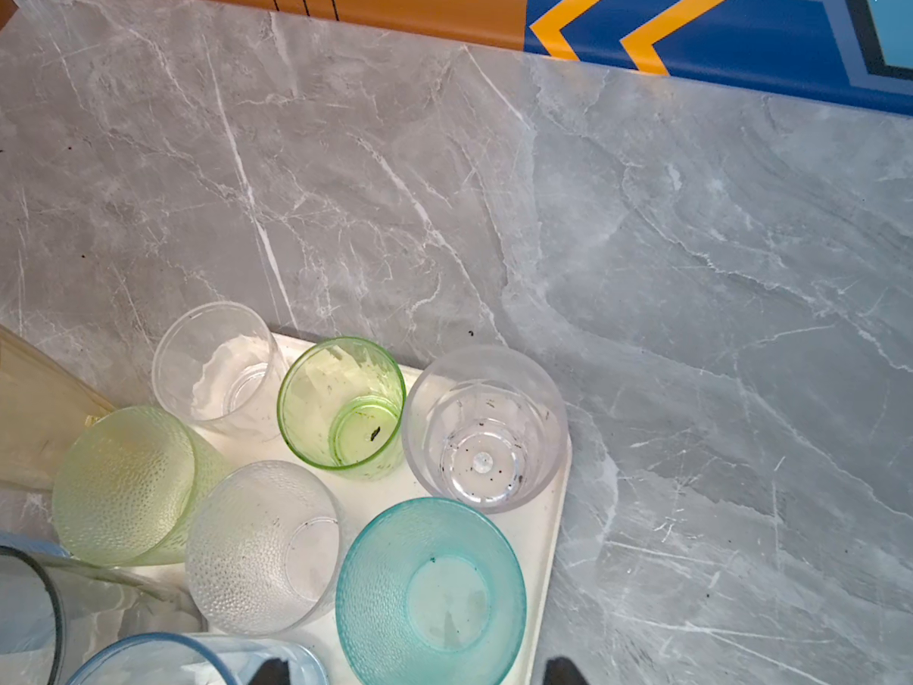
the tray seen at (530, 524) from gripper fingertips	24.2 centimetres.
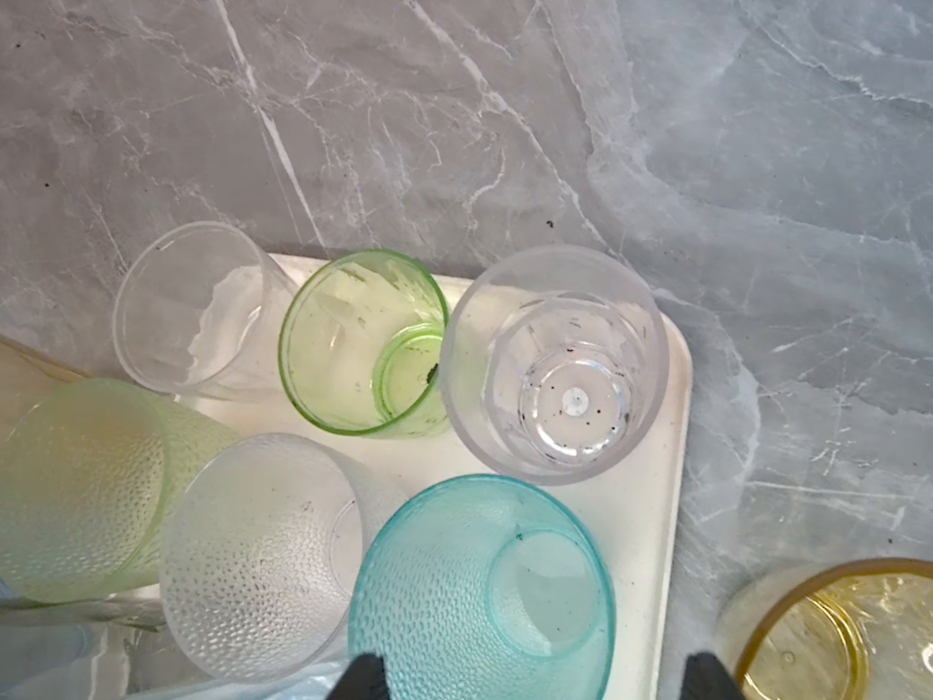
the tray seen at (627, 501) from gripper fingertips	19.7 centimetres.
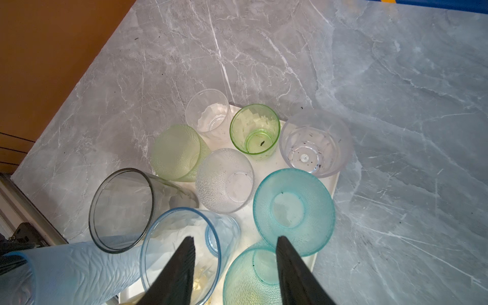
the tray seen at (265, 166) from gripper fingertips	21.7 centimetres.
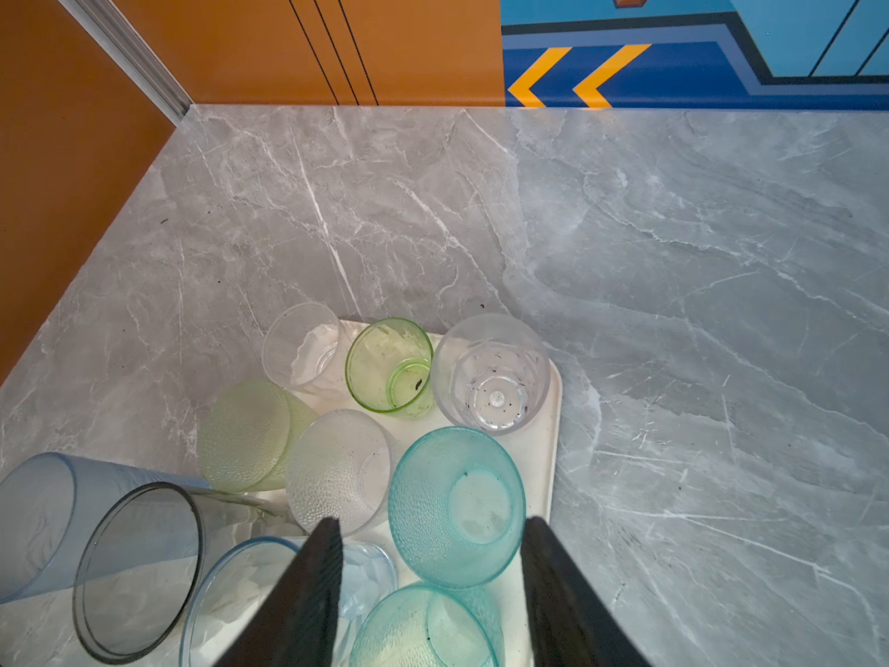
the tray seen at (529, 443) from gripper fingertips	24.6 centimetres.
